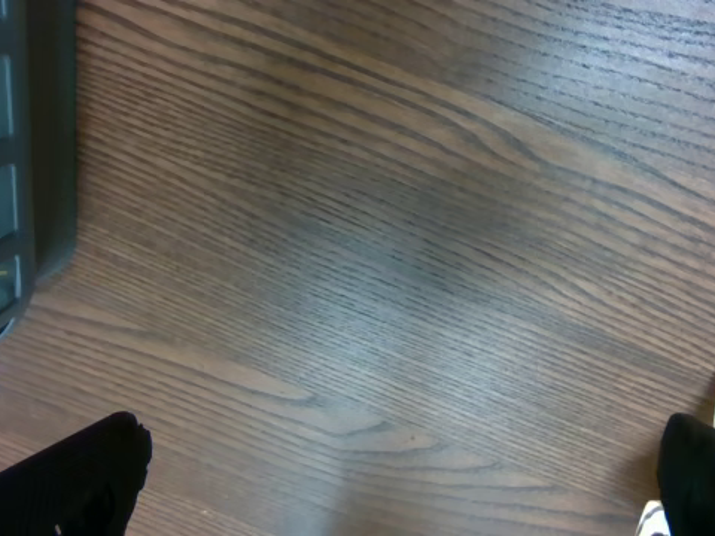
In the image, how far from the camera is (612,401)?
211mm

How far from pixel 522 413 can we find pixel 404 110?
0.15 m

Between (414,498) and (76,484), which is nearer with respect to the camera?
(76,484)

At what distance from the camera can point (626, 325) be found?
0.643 ft

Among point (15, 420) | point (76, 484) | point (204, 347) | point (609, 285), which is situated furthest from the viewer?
point (15, 420)

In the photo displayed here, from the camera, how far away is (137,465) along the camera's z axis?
96 millimetres

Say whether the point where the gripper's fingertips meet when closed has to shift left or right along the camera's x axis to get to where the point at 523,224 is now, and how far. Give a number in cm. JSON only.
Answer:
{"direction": "right", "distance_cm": 6.0}

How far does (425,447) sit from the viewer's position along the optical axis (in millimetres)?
245

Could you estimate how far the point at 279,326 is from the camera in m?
0.24

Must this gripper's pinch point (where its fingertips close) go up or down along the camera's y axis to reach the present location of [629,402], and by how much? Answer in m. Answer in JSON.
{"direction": "down", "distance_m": 0.027}

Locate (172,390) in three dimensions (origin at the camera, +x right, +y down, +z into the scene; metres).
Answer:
(-0.099, 0.066, 0.267)

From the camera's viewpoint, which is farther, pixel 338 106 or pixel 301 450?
pixel 301 450

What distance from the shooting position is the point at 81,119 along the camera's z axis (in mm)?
217

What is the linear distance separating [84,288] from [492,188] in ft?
0.67

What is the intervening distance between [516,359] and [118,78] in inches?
8.18

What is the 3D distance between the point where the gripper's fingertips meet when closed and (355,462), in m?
0.18

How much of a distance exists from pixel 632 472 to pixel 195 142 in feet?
0.83

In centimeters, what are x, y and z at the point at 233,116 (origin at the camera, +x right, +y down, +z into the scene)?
(-5.0, -6.1, 20.1)

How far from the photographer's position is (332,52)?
0.18 m

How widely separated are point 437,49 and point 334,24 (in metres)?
0.04

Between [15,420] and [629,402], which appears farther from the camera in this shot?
[15,420]

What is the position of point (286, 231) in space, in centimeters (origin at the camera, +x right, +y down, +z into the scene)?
(-3.0, -1.6, 21.6)

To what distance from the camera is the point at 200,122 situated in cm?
20.5

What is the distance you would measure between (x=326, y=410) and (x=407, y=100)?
0.510 feet

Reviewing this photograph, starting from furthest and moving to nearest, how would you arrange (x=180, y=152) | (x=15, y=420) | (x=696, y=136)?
(x=15, y=420)
(x=180, y=152)
(x=696, y=136)

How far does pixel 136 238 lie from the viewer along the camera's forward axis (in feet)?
0.77

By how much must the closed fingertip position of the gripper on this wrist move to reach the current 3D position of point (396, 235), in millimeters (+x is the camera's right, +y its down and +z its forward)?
(10, -48, 110)
